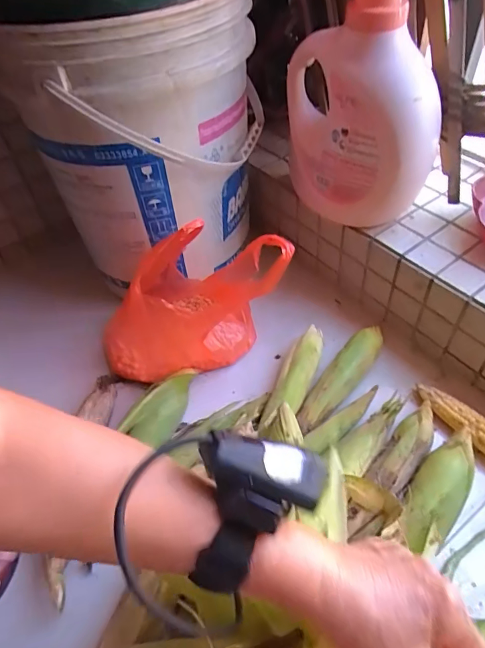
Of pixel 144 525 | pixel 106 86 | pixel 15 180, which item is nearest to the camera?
pixel 144 525

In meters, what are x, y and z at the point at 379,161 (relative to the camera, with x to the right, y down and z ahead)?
(0.163, -0.193, 0.511)

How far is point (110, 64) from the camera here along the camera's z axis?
16.28 inches

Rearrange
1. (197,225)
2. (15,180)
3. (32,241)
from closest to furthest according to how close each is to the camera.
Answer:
(197,225) → (15,180) → (32,241)

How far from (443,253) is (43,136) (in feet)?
1.698

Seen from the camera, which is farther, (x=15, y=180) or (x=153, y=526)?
(x=15, y=180)

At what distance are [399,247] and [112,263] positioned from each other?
0.424 metres

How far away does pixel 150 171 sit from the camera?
1.714 feet

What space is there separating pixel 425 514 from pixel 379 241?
1.112 feet

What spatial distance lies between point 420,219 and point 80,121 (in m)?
0.455

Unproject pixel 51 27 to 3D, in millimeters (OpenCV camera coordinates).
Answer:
(-176, -274, 399)

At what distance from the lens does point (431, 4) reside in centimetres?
51.2

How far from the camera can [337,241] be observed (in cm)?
64.9

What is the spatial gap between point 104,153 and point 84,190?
0.085 meters

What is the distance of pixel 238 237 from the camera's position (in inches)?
27.13

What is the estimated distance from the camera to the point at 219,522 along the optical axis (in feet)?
0.766

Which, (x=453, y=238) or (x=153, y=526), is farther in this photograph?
(x=453, y=238)

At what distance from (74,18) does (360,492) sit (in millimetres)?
543

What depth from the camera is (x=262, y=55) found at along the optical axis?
0.738 m

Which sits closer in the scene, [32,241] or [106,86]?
[106,86]

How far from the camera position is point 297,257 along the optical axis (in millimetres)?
739

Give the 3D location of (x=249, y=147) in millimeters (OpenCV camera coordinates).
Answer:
(10, -239, 586)

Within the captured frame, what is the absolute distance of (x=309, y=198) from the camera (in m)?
0.637
